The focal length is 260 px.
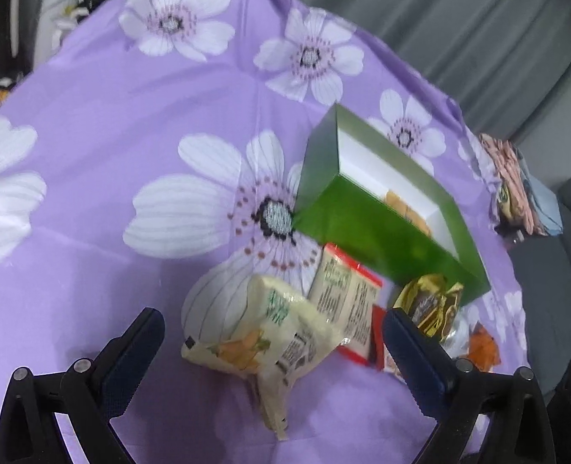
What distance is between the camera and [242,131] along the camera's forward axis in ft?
0.92

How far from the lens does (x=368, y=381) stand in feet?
0.56

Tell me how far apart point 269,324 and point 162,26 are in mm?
515

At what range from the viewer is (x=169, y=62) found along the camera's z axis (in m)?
0.29

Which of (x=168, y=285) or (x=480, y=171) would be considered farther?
(x=480, y=171)

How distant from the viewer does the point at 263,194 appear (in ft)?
0.77

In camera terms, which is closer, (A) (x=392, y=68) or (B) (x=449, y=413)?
(B) (x=449, y=413)

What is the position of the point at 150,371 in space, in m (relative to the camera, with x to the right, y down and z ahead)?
(-0.070, 0.073, 0.108)

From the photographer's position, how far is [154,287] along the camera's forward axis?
13.8 centimetres

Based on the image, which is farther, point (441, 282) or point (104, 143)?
point (441, 282)

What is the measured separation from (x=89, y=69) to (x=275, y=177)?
274 millimetres

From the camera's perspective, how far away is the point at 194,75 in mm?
305

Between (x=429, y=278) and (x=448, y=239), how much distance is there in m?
0.19

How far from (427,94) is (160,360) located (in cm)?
68.3

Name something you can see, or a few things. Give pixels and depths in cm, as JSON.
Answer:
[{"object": "loose snack packets", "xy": [272, 326], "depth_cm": 13.1}, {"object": "green box", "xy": [365, 225], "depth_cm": 21.4}]

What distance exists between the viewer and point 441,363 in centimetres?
6.3

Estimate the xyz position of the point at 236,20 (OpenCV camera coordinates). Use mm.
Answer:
(-89, -409, 376)

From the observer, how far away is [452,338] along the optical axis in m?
0.21
